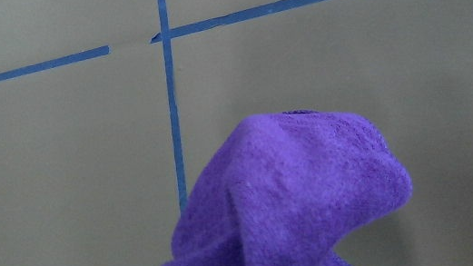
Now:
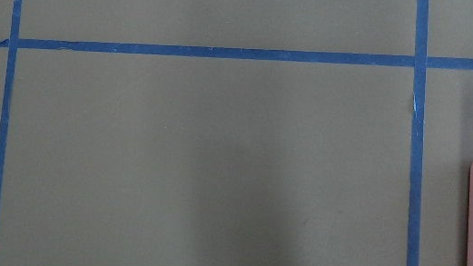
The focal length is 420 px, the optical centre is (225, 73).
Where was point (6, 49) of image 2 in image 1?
[160, 43]
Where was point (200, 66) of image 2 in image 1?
[372, 0]
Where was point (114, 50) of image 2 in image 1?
[270, 11]
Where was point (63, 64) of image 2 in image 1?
[219, 41]
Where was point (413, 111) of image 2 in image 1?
out of view
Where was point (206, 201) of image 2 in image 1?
[423, 150]
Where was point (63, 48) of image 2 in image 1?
[215, 25]
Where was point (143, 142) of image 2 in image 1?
[327, 100]
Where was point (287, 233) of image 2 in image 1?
out of view
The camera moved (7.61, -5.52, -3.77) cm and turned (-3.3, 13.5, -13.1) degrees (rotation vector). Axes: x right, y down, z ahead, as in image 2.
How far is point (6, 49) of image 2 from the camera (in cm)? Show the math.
Match in image 1: (160, 43)
Lens distortion: small
With the camera's turn undone = (160, 43) rotated by (3.3, -13.5, 13.1) degrees = (65, -11)
Disparity in y = -11 - 49 = -60 px
Pixels from centre = -11 - 73 = -84 px
Depth = (focal length · move down - pixels from centre · move ahead) / disparity = (420 · (-5.52) - (-84) · (-3.77)) / (-60) = (-2318.4 - 316.68) / (-60) = -2635.08 / (-60) = 43.9 cm
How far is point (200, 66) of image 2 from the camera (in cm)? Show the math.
Match in image 1: (372, 0)
Lens distortion: small
With the camera's turn undone = (372, 0) rotated by (3.3, -13.5, 13.1) degrees = (284, 3)
Disparity in x = 284 - 200 = 84 px
Pixels from centre = 284 - 225 = 59 px
Depth = (focal length · move right - pixels from centre · move ahead) / disparity = (420 · 7.61 - 59 · (-3.77)) / 84 = (3196.2 - (-222.43)) / 84 = 3418.63 / 84 = 40.7 cm
